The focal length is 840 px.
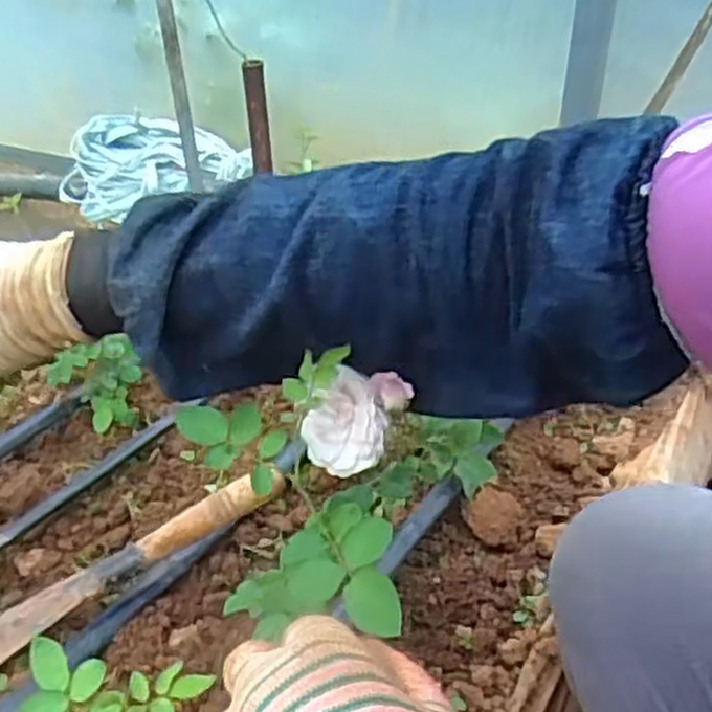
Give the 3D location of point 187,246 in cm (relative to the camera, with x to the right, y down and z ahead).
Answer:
(-8.1, -5.2, 40.5)

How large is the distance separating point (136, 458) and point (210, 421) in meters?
0.329

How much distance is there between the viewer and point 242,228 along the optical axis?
0.401 m

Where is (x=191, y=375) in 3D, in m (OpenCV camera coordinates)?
(-0.086, 0.010, 0.439)

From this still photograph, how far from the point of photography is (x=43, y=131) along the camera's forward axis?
56.77 inches

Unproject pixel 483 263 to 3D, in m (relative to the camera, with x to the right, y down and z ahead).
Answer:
(0.054, -0.039, 0.364)

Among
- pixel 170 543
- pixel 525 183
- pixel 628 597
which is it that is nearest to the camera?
pixel 525 183

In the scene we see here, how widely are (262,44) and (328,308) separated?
2.715ft

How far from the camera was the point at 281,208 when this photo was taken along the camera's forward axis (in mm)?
397

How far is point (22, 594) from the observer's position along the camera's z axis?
0.619 m

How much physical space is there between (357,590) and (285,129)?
0.731 m

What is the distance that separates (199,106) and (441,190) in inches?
36.35

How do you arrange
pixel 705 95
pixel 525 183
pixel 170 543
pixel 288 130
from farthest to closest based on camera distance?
pixel 288 130 > pixel 705 95 > pixel 170 543 > pixel 525 183

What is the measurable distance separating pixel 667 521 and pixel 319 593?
23.5 centimetres

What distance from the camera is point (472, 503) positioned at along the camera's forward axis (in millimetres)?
680

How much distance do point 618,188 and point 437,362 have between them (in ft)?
0.388

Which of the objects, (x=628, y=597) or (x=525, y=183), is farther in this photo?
(x=628, y=597)

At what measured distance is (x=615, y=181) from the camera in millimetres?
326

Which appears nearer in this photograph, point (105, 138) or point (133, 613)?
point (133, 613)

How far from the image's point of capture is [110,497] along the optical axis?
2.266ft

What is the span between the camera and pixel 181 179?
1.164m

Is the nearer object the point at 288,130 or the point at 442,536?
the point at 442,536

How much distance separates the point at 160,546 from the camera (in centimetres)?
56.6
